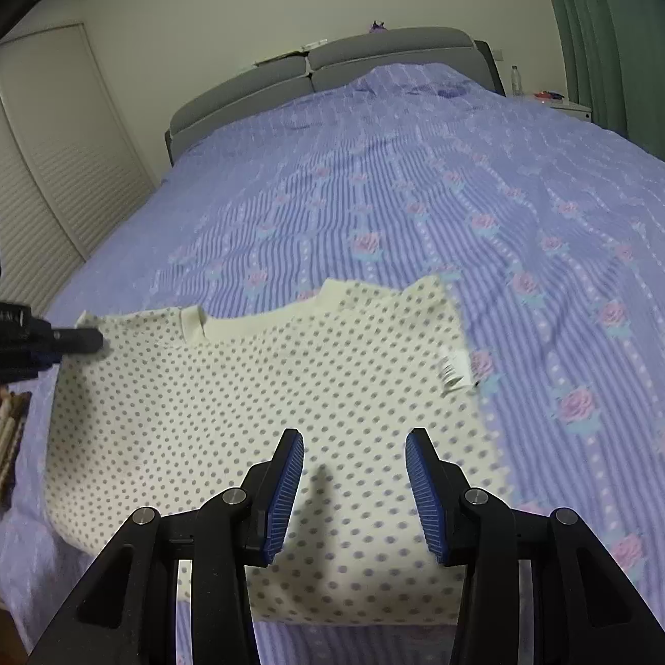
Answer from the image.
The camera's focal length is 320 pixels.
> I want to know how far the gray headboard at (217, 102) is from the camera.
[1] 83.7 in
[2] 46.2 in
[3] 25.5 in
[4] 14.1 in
2
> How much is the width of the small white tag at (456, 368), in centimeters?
1.6 cm.
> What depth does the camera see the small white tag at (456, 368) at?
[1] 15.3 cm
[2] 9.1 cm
1
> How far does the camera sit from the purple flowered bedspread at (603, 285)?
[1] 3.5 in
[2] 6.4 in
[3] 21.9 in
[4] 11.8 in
2
